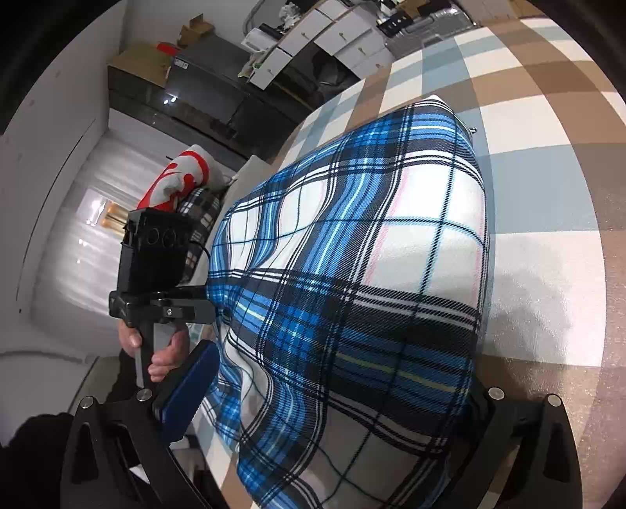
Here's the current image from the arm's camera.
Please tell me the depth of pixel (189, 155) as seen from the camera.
It's 0.45 m away.
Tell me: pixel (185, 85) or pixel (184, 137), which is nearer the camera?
It looks like pixel (185, 85) is nearer.
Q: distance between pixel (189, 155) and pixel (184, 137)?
That's roughly 2.24 m.
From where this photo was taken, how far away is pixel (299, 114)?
Depth: 1.70 m.
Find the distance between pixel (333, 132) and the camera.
That's 0.33 m.
